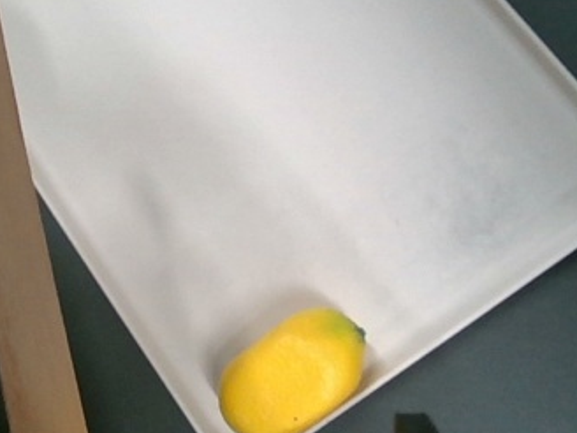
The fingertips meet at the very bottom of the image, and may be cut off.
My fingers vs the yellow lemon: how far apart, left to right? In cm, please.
right 4.4 centimetres

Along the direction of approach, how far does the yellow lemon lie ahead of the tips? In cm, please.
17.0 centimetres

